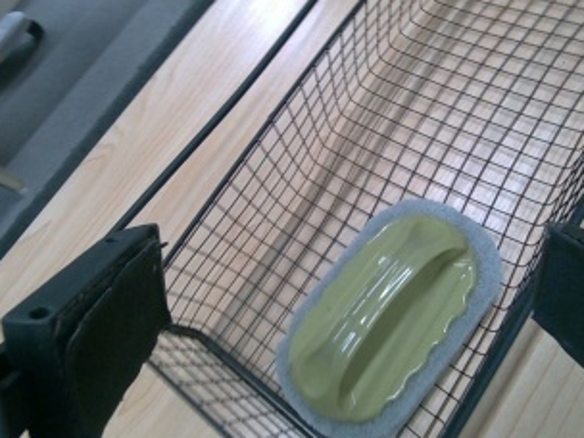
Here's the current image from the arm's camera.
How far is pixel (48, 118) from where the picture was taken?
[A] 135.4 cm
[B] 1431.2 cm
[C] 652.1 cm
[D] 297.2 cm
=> [A]
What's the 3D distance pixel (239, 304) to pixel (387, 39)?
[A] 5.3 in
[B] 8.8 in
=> [B]
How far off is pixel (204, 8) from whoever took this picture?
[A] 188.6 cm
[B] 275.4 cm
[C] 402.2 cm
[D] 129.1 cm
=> [D]
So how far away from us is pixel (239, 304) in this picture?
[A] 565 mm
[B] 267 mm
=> [B]
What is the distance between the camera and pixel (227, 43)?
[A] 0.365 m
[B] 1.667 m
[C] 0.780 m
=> [A]
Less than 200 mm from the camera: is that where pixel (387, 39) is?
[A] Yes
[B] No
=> [B]
